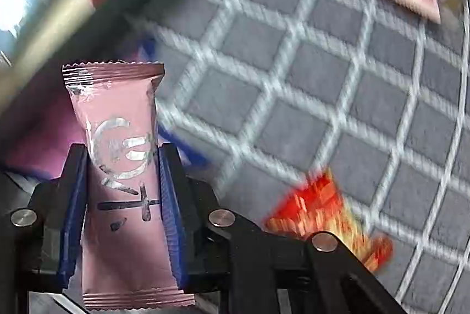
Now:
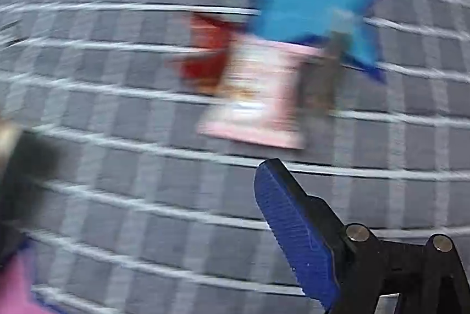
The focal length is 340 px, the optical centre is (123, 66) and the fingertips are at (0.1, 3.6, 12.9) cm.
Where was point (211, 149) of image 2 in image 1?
out of view
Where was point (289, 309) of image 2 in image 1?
[418, 187]
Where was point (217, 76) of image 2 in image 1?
out of view
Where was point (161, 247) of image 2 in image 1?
[309, 76]
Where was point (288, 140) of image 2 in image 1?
[432, 13]
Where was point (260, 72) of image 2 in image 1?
out of view
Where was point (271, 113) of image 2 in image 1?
out of view
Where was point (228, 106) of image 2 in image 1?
out of view
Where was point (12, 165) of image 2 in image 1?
out of view
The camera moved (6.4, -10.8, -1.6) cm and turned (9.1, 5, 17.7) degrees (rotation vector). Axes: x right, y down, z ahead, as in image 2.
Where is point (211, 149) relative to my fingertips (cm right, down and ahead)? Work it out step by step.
Match in image 1: out of view, so can't triangulate
Depth ≈ 20.9 cm
Right of the camera ≈ 5.6 cm
Down from the camera ≈ 5.3 cm
Offset = (right, down, depth) - fingertips = (5.6, 5.3, 20.9) - (0.1, 3.6, 12.9) = (5.5, 1.7, 8.0) cm
Between the fingers? no
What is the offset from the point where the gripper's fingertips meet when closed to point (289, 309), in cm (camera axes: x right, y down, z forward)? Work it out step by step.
Match in image 1: (418, 187)
Lens distortion: too large to triangulate
Depth ≈ 14.5 cm
Right of the camera ≈ 9.8 cm
Down from the camera ≈ 14.4 cm
Offset = (right, down, depth) - fingertips = (9.8, 14.4, 14.5) - (0.1, 3.6, 12.9) = (9.7, 10.8, 1.6) cm
Between the fingers? no
